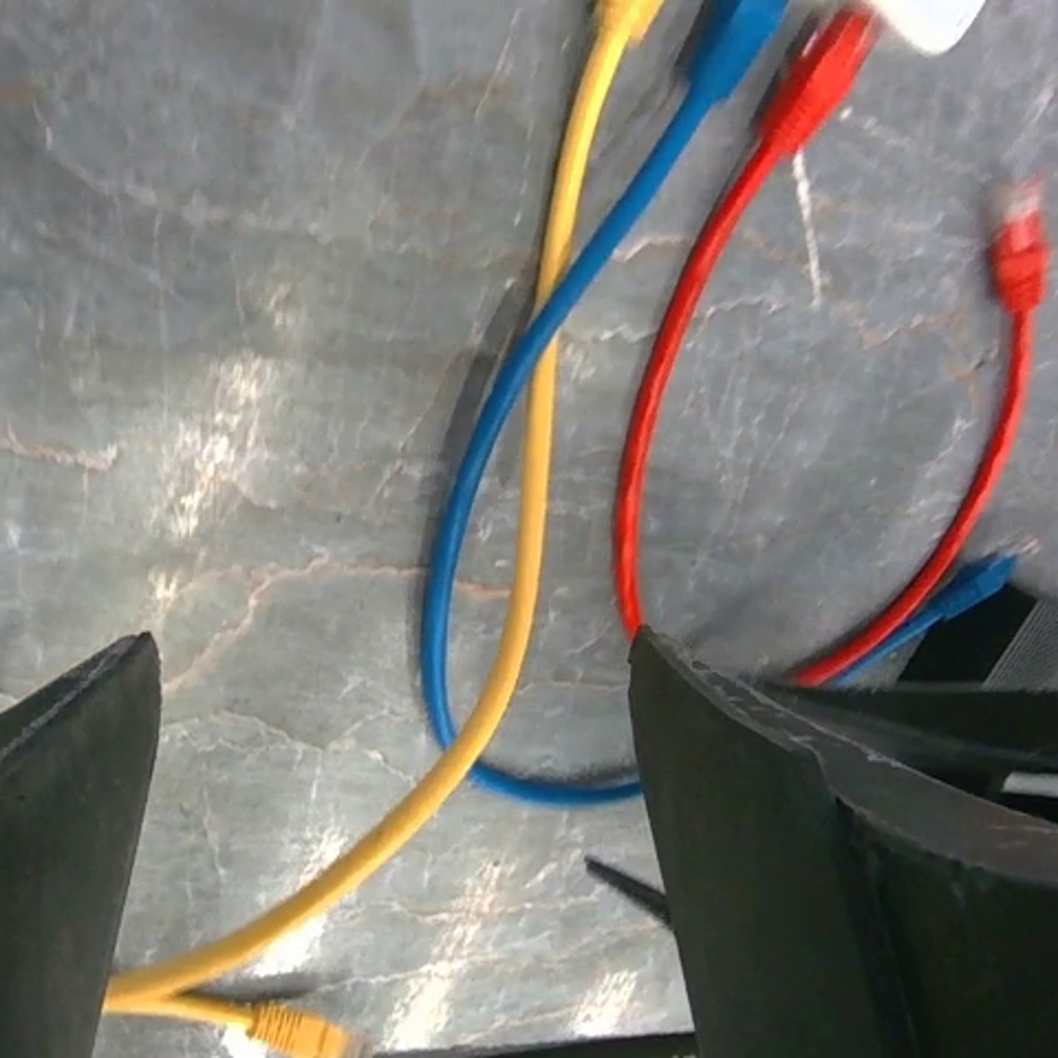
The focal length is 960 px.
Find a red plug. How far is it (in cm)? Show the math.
Location: (1019, 252)
Edge pixels: (1019, 186), (1019, 316)
Apparent span = 316 - 186 = 130 px
Real span ≈ 4.1 cm
Depth = focal length · real span / apparent span = 960 · 4.1 / 130 = 30.3 cm
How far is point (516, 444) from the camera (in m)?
0.248
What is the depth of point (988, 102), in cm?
26.5
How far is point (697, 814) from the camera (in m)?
0.115
